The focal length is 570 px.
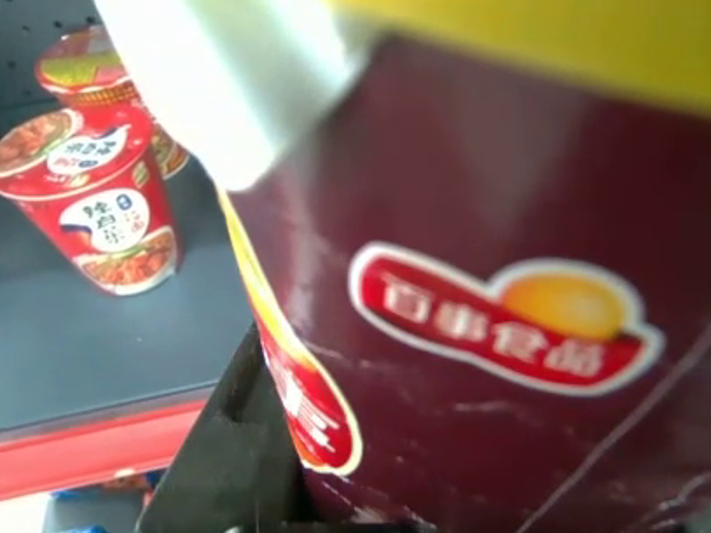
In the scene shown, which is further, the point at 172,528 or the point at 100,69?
the point at 100,69

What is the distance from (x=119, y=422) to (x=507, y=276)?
35.5 cm

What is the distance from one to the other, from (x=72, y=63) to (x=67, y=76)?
0.016 metres

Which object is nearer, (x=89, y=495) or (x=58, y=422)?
(x=58, y=422)

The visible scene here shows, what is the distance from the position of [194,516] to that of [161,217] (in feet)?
1.114

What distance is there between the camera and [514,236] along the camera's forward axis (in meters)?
0.037

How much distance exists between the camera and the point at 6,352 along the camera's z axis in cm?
39.0

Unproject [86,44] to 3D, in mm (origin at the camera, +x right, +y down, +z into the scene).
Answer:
(-198, -164, 446)

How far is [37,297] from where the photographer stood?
0.420m

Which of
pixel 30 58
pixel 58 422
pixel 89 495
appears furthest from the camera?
pixel 89 495

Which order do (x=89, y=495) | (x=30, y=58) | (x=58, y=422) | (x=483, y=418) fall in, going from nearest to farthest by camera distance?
1. (x=483, y=418)
2. (x=58, y=422)
3. (x=30, y=58)
4. (x=89, y=495)

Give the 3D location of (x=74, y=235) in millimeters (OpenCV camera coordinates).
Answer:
(-165, -18, 354)

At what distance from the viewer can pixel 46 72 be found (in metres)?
0.421

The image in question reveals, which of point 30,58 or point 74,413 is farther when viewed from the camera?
point 30,58

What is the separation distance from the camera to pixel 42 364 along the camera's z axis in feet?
1.247

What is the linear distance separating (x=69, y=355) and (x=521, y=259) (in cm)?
39.9

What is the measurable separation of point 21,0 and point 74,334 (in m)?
0.253

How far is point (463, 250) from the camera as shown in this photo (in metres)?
0.039

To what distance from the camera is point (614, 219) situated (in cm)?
3.5

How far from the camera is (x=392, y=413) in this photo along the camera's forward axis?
0.174ft

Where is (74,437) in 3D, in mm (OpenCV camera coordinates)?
(-163, 100, 345)

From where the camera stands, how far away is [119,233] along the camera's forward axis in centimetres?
36.4
